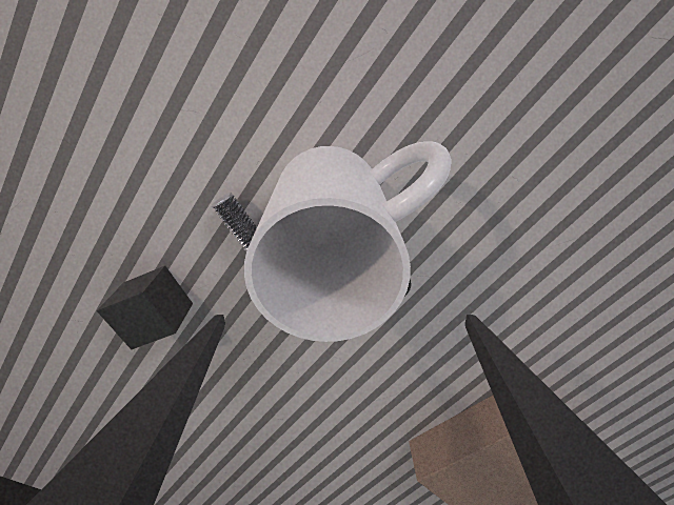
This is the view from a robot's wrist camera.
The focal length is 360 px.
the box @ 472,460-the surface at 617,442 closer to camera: the box @ 472,460
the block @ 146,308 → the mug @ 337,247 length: 13.0 cm
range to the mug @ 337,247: 24.6 cm
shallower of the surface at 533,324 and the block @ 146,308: the block @ 146,308
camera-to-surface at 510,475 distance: 31.6 cm
